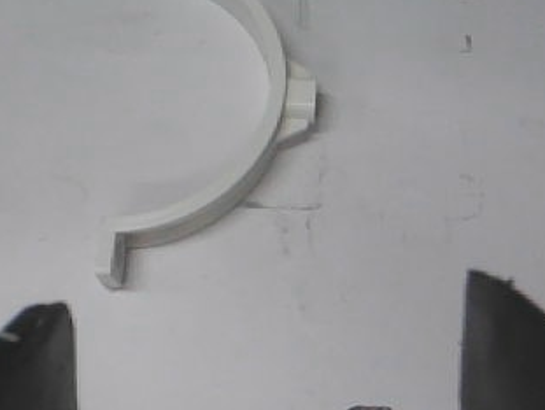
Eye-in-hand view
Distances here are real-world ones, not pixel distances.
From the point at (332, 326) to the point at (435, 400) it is 4.2 cm.
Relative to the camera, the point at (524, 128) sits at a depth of 33.5 cm.
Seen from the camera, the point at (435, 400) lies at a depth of 30.2 cm.
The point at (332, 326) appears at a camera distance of 31.0 cm.
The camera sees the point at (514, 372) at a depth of 10.0 cm.
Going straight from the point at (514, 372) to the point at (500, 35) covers 27.1 cm.
